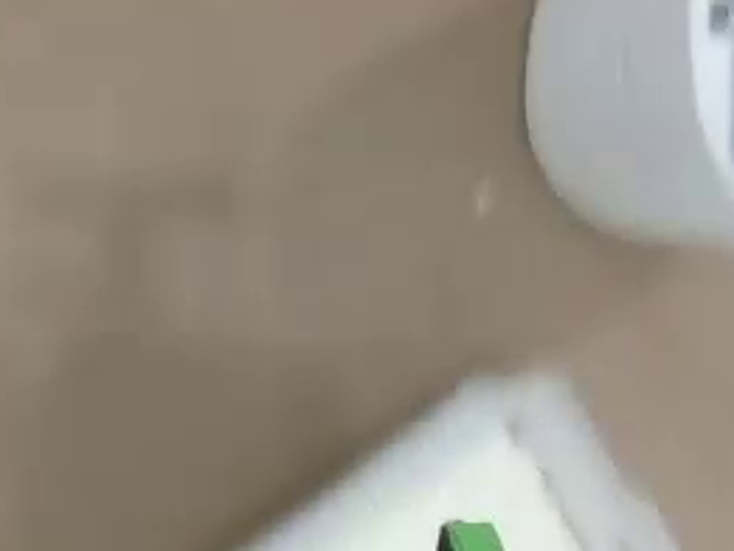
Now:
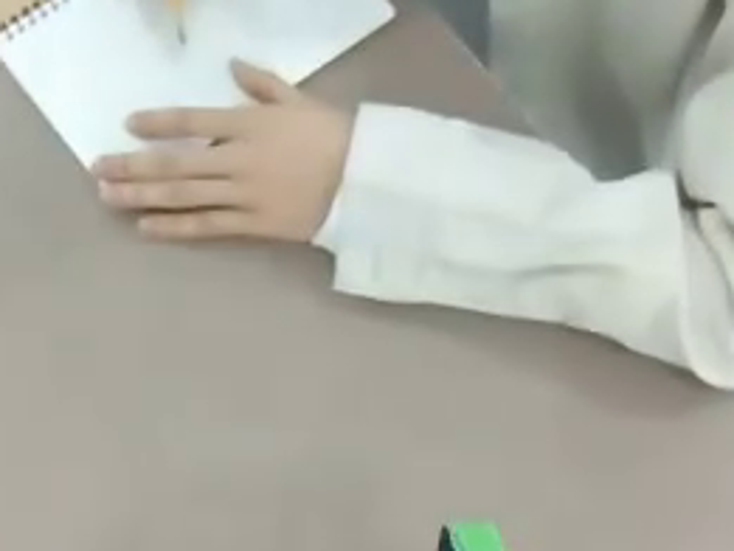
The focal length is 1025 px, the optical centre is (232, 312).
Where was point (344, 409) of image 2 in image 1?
out of view
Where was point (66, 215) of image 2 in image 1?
out of view
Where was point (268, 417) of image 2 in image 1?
out of view
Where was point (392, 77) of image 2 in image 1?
out of view
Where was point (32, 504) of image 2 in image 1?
out of view
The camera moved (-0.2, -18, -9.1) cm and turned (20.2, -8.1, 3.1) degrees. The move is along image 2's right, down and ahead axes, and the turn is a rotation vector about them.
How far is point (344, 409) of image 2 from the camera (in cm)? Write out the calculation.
Match in image 1: out of view, so can't triangulate
Depth ≈ 54.4 cm
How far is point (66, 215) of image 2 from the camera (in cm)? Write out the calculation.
Match in image 1: out of view, so can't triangulate
Depth ≈ 57.9 cm
